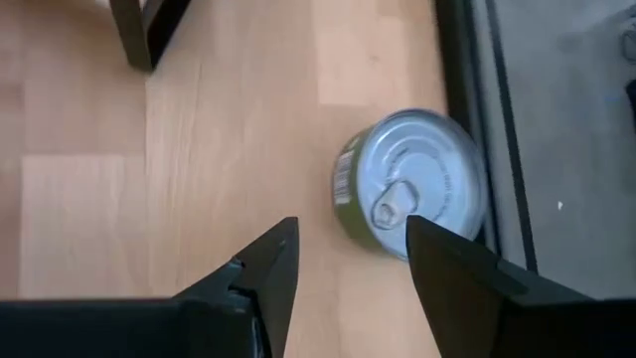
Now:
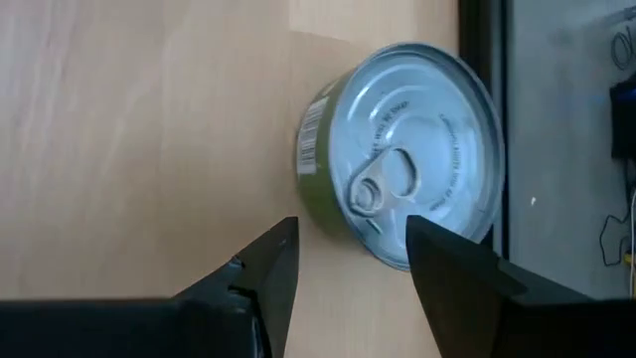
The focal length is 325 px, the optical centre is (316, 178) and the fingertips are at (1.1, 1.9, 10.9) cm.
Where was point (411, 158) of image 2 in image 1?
[414, 187]
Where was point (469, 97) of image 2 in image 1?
[453, 139]
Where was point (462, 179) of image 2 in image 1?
[453, 197]
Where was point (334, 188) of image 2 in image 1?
[362, 212]
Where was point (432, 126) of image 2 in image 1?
[427, 163]
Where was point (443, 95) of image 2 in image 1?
[433, 140]
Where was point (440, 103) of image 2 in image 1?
[431, 146]
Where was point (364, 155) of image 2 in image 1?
[380, 188]
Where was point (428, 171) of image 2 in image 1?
[427, 194]
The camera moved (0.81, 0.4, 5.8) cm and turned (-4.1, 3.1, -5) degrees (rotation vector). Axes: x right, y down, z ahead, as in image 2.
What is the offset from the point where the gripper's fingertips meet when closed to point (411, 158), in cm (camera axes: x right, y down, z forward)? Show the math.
Same point in image 1: (414, 187)
Lens distortion: small
Corrected for the turn = (414, 187) rotated by (4.1, -3.1, 5) degrees = (395, 171)
Disparity in x = 395 − 411 = -16 px
Pixels from centre = 395 − 316 = 79 px
Depth = (focal length × move right − pixels from centre × move ahead) ÷ disparity = (325 × 0.81 − 79 × 5.8) ÷ (-16) = (263.25 − 458.2) ÷ (-16) = -194.95 ÷ (-16) = 12.2 cm
Right of the camera = (x − centre x) × depth ÷ focal length = (411 − 316) × 12.2 ÷ 325 = 3.6 cm
Down from the camera = (y − centre y) × depth ÷ focal length = (158 − 178) × 12.2 ÷ 325 = -0.8 cm
From the fingertips = (right, down, depth) − fingertips = (3.6, -0.8, 12.2) − (1.1, 1.9, 10.9) = (2.5, -2.7, 1.3) cm
Would closing now pinch that exact spot? no
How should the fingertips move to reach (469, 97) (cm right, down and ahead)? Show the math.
Same point in image 1: (453, 139)
Lens distortion: small
Corrected for the turn = (453, 139) rotated by (4.1, -3.1, 5) degrees = (438, 128)
Disparity in x = 438 − 469 = -31 px
Pixels from centre = 438 − 316 = 122 px
Depth = (focal length × move right − pixels from centre × move ahead) ÷ disparity = (325 × 0.81 − 122 × 5.8) ÷ (-31) = (263.25 − 707.6) ÷ (-31) = -444.35 ÷ (-31) = 14.3 cm
Right of the camera = (x − centre x) × depth ÷ focal length = (469 − 316) × 14.3 ÷ 325 = 6.7 cm
Down from the camera = (y − centre y) × depth ÷ focal length = (97 − 178) × 14.3 ÷ 325 = -3.6 cm
From the fingertips = (right, down, depth) − fingertips = (6.7, -3.6, 14.3) − (1.1, 1.9, 10.9) = (5.6, -5.5, 3.4) cm
Would closing now pinch that exact spot? no
